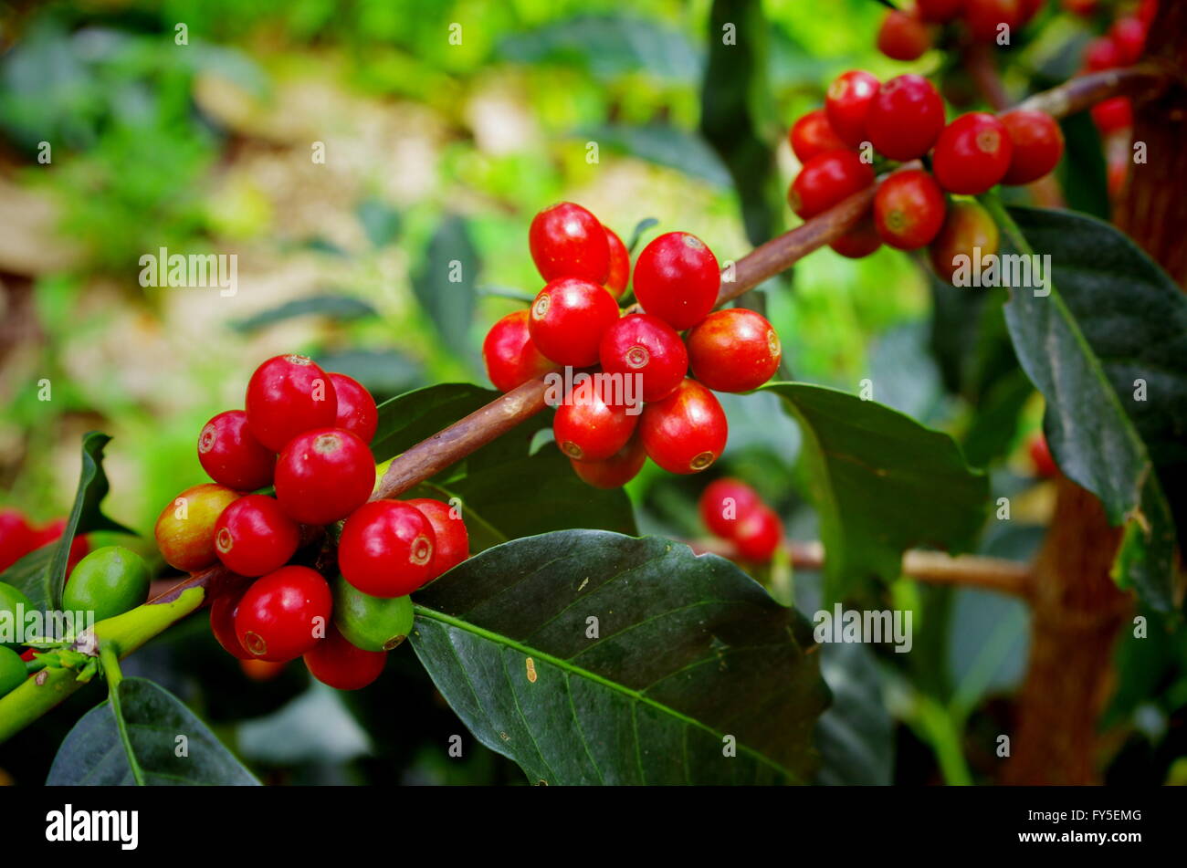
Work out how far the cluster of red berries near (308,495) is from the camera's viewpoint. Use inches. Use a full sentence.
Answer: The estimated depth of the cluster of red berries near (308,495) from the camera is 7.7 inches.
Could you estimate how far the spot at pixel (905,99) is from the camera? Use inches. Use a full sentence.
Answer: The spot at pixel (905,99) lies at roughly 9.3 inches from the camera.
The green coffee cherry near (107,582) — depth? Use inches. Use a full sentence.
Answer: Measured from the camera, the green coffee cherry near (107,582) is 8.0 inches away.
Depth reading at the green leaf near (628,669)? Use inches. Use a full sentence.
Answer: Along the camera's viewing axis, the green leaf near (628,669) is 8.6 inches out.
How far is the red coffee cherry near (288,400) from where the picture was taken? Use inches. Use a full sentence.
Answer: Seen from the camera, the red coffee cherry near (288,400) lies at a depth of 8.0 inches.
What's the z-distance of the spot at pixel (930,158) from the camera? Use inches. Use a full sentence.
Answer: Seen from the camera, the spot at pixel (930,158) lies at a depth of 9.7 inches.
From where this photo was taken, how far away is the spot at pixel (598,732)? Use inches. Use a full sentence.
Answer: The distance between the lens and the spot at pixel (598,732) is 8.5 inches.
